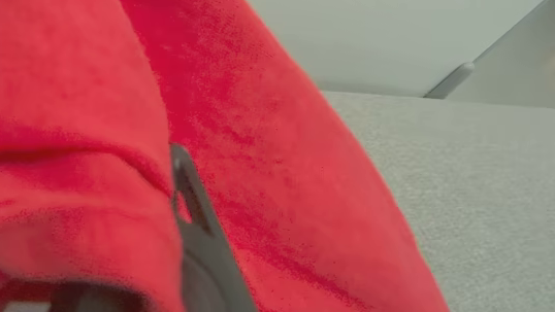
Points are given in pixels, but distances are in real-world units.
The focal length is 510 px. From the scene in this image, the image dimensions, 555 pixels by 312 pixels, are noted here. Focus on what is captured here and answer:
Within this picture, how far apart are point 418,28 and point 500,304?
2.044ft

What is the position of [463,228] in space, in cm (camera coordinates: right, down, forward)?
(12.1, 4.8, 39.4)

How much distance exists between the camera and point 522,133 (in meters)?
0.60

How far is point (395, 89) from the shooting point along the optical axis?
1040mm

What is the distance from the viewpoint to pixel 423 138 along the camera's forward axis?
457mm

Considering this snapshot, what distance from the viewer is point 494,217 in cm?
43.0

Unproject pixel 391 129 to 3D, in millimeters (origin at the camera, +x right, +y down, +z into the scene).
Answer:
(86, -22, 440)

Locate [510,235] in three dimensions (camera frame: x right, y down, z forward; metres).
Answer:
(0.161, 0.055, 0.425)

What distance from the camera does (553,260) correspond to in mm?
435

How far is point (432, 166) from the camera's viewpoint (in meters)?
0.43

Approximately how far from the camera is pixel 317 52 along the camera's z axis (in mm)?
818

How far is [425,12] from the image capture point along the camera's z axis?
0.87m

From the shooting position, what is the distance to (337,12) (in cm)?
76.2
